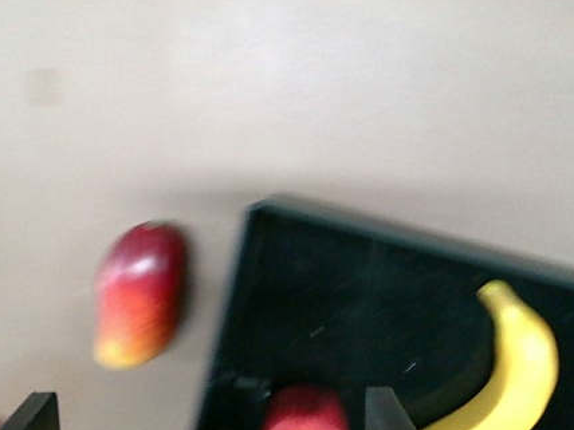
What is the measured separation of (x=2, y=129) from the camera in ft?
1.335

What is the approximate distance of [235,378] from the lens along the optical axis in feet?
1.473

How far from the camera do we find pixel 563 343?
0.433 metres

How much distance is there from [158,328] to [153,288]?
0.117 feet

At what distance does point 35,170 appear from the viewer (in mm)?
413

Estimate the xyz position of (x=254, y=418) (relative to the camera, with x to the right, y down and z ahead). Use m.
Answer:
(-0.029, 0.179, 0.457)

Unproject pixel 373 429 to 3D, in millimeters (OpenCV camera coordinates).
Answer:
(23, 58, 143)

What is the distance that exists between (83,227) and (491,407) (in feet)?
1.144

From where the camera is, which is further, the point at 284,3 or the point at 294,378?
the point at 294,378

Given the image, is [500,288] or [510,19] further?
[500,288]

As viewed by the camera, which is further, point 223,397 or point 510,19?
point 223,397

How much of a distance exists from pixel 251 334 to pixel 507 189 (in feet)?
0.767

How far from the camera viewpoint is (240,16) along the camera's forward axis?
15.19 inches

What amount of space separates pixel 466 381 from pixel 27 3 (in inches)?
18.36

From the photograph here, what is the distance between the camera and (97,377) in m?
0.453

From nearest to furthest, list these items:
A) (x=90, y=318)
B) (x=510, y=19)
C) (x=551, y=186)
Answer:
(x=510, y=19), (x=551, y=186), (x=90, y=318)

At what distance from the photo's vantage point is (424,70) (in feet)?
1.284

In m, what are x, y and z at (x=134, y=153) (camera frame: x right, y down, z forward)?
(-0.122, -0.050, 0.409)

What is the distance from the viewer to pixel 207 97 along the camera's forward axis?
0.399 meters

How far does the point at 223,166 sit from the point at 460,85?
7.45 inches

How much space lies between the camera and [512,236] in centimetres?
41.7

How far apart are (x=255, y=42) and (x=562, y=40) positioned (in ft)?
0.729

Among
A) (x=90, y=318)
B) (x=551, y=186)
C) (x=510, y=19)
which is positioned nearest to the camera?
(x=510, y=19)
